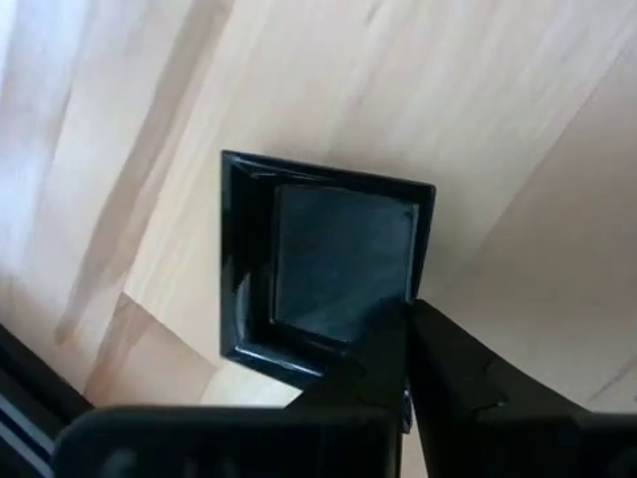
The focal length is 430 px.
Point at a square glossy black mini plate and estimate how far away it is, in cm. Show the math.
Position in the image: (327, 226)
Endpoints: (222, 262), (416, 294)
Size in pixels = sqrt((416 - 222)^2 + (294 - 262)^2) = 197 px
Real size ≈ 5.5 cm
Depth = focal length * real size / size in pixels = 430 * 5.5 / 197 = 12.0 cm
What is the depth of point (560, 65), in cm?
10.1
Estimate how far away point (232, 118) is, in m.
0.131
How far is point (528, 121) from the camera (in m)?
0.106
